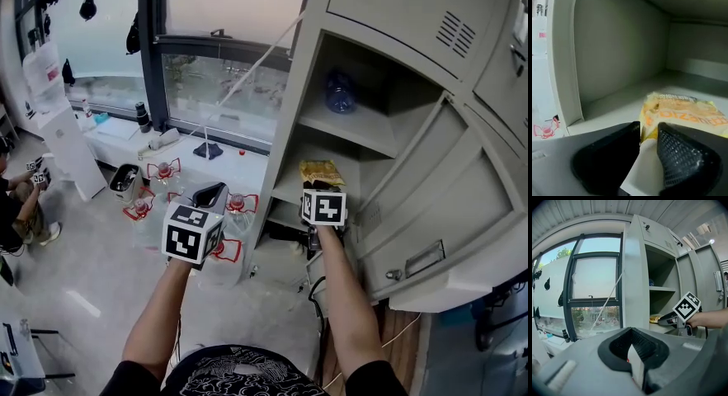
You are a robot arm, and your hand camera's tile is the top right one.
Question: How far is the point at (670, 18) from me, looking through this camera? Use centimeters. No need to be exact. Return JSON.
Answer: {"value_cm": 33}

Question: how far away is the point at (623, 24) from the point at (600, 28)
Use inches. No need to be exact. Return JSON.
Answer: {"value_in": 2}

